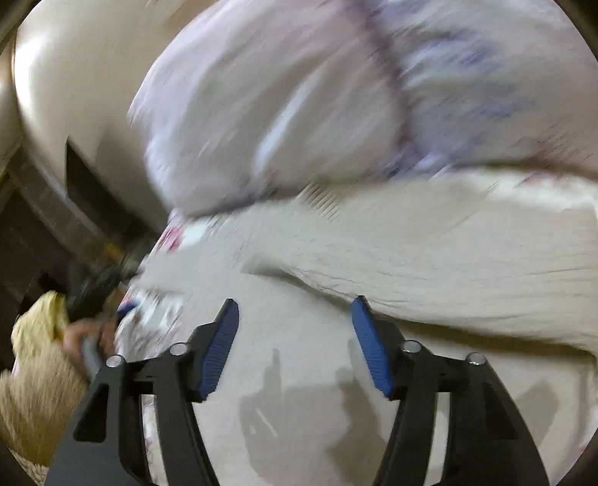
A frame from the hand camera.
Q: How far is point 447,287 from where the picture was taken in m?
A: 0.173 metres
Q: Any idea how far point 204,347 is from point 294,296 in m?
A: 0.177 metres
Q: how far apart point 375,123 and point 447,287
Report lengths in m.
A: 0.193 metres
